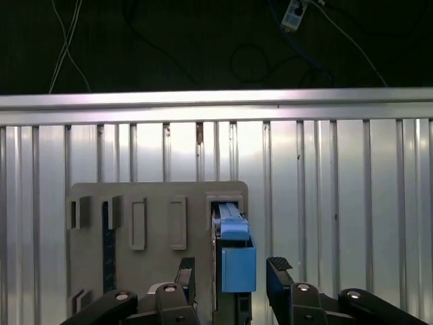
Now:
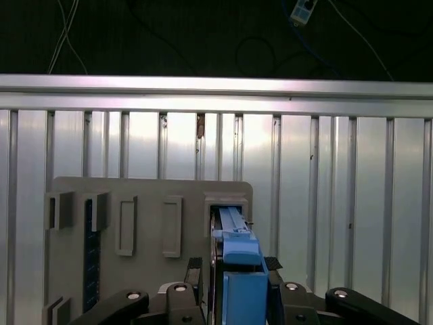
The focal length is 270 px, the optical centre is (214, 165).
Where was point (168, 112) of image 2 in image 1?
[170, 122]
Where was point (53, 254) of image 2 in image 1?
[74, 251]
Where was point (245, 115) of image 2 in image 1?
[238, 122]
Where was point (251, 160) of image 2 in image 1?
[245, 161]
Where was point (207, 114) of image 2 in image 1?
[205, 123]
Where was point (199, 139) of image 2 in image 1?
[199, 145]
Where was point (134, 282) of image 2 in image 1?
[146, 274]
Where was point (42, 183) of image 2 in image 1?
[61, 189]
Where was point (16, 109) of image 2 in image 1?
[37, 125]
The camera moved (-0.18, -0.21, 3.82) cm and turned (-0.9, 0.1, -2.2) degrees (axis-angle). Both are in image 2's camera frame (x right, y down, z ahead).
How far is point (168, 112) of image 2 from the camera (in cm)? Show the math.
Match in image 1: (170, 122)
Lens distortion: small
Without the rotation = (170, 122) rotated by (0.9, -0.1, 2.2) degrees = (171, 116)
Shift in y = 116 − 112 = 4 px, too small to triangulate
Depth by eye ≈ 28.5 cm
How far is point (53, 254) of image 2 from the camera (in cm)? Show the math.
Match in image 1: (74, 251)
Lens distortion: small
Without the rotation = (74, 251) rotated by (0.9, -0.1, 2.2) degrees = (71, 241)
Shift in x = 71 − 53 = 18 px
Pixels from centre = 71 − 214 = -143 px
Depth = (focal length × move right − pixels from centre × move ahead) / shift = (270 × (-0.18) − (-143) × 3.82) / 18 = (-48.6 − (-546.26)) / 18 = 497.66 / 18 = 27.6 cm
